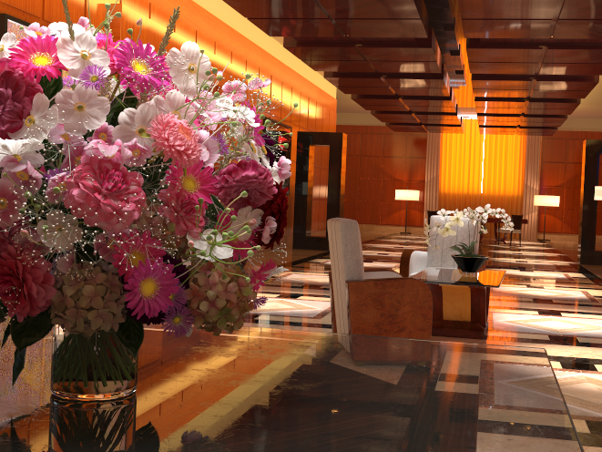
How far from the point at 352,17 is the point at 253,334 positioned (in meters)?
8.16

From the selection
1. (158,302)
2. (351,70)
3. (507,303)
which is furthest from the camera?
(351,70)

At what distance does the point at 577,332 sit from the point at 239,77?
25.6 feet

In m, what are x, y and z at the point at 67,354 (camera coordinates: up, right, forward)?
(-0.21, -0.38, 1.34)

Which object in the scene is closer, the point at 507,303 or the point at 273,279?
the point at 507,303

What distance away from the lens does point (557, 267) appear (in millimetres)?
14797

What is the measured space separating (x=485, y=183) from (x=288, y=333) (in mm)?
26263

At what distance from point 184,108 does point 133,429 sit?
49 cm

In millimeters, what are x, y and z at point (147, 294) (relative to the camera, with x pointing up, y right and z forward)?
(-98, -218, 1170)

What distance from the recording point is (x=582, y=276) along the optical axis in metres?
13.0

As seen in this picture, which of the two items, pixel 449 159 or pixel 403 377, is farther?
pixel 449 159

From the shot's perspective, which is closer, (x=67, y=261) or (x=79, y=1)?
(x=67, y=261)

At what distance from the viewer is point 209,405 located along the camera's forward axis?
52.5 inches

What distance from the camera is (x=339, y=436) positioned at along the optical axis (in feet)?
3.88

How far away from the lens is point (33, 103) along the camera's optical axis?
3.81 ft

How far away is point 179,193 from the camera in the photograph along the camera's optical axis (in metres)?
1.22

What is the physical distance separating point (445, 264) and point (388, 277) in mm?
2801

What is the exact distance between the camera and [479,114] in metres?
19.6

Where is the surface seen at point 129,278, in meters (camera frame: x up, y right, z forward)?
(-0.07, -0.24, 1.15)

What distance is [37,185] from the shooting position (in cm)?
114

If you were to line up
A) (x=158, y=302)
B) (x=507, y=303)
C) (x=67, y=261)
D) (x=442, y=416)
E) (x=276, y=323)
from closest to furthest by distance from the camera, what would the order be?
1. (x=67, y=261)
2. (x=158, y=302)
3. (x=442, y=416)
4. (x=276, y=323)
5. (x=507, y=303)

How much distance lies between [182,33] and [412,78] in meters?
4.71

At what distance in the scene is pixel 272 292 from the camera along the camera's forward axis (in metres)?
9.28
